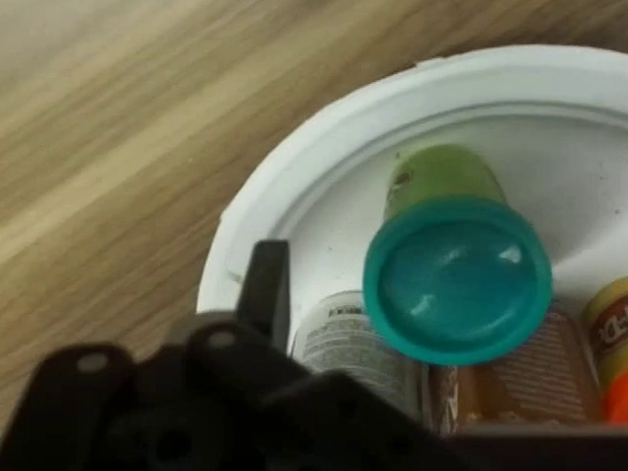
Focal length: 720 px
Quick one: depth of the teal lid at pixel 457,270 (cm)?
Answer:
19.4
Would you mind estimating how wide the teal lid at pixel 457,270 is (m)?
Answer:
0.049
